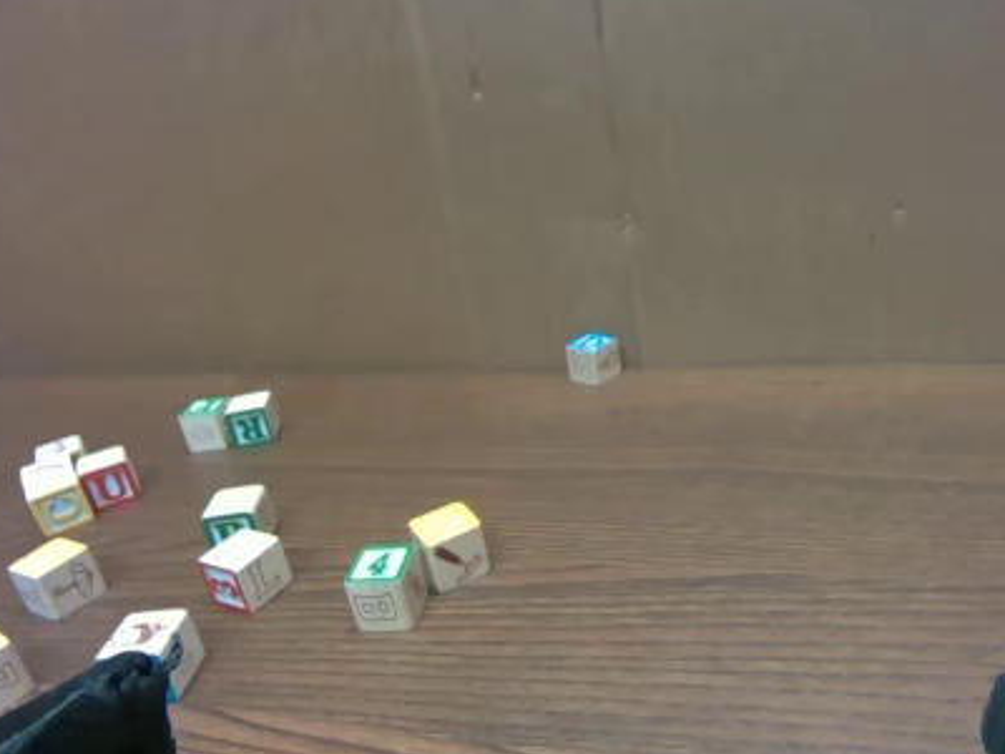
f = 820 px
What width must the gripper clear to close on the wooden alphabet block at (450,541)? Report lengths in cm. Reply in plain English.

About 3.0 centimeters, judging by the image.

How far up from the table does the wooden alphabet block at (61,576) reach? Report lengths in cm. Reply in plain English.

It stands 3.2 centimeters high.

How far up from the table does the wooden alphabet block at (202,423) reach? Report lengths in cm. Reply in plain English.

Its top is 3.2 centimeters up.

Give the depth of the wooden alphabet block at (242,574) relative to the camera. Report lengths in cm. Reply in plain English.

41.6 centimeters or so.

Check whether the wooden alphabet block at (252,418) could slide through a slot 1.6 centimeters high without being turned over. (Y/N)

N

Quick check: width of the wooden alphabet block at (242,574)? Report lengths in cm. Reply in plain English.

Somewhere near 4.3 centimeters.

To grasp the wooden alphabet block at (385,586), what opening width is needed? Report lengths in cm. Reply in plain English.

My estimate is 3.9 centimeters.

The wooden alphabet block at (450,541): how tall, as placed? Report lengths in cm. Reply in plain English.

It stands 3.2 centimeters high.

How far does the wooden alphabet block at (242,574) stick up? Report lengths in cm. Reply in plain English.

I'd say 3.0 centimeters.

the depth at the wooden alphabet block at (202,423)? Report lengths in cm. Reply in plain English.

Close to 60.3 centimeters.

